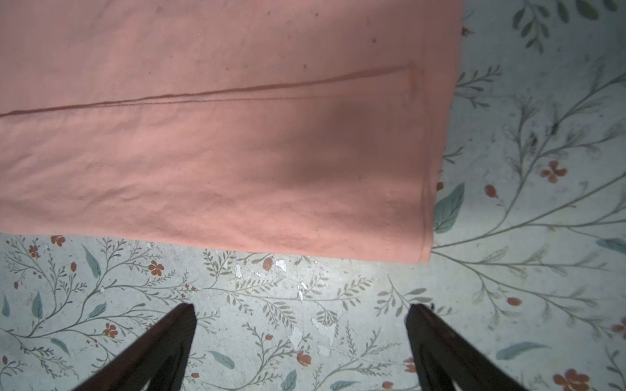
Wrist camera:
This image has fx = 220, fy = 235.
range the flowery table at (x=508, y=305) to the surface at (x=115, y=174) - 29.9 cm.
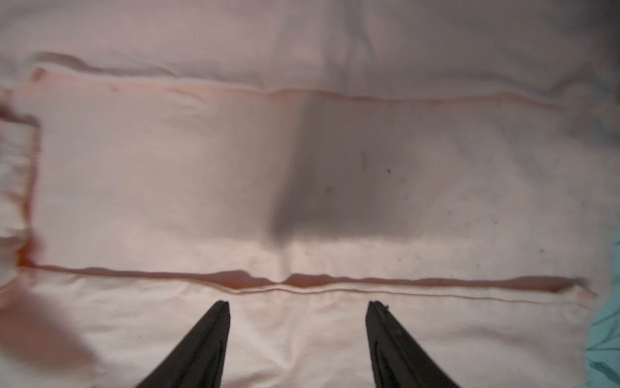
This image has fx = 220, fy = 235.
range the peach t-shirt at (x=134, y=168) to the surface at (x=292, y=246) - 10.4 cm.
